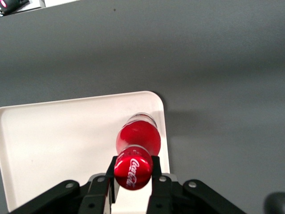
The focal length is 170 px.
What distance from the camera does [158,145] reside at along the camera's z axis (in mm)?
192

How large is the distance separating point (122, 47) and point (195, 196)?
0.30 metres

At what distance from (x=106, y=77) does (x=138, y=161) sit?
0.26 metres

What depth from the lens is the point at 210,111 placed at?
0.34 m

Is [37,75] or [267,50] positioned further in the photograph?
[37,75]

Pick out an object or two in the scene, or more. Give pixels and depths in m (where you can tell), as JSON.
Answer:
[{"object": "bottle", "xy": [137, 143]}, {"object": "cream-white tray", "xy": [57, 143], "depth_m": 0.370}]

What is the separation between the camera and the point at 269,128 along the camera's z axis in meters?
0.33

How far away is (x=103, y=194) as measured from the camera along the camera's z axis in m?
0.10

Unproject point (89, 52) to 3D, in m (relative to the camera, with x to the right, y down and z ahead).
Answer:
(-0.111, -0.109, 0.344)

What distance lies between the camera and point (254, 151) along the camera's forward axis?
0.34 m

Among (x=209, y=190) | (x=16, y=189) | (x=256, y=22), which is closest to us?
(x=209, y=190)

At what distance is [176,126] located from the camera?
1.140 ft

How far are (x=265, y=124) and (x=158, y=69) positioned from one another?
23.7 centimetres

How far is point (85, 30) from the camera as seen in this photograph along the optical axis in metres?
0.34

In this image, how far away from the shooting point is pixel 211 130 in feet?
1.13

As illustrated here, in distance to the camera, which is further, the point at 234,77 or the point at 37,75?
the point at 37,75

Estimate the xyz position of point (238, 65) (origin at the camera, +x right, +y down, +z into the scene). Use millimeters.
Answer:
(180, -79, 326)
